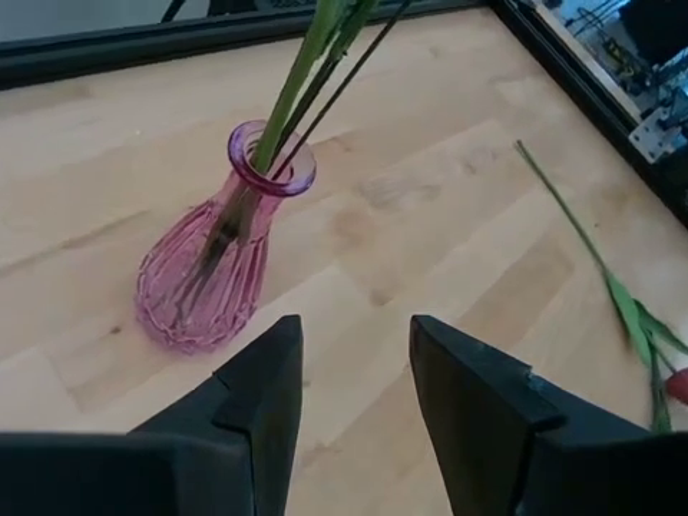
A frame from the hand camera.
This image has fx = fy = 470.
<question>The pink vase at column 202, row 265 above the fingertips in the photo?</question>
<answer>yes</answer>
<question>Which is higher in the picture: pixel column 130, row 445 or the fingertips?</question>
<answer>the fingertips</answer>
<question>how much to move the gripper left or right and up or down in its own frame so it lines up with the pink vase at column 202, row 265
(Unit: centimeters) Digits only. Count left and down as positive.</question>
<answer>[6.4, 2.3]</answer>
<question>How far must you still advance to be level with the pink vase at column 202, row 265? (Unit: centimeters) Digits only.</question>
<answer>11.3</answer>
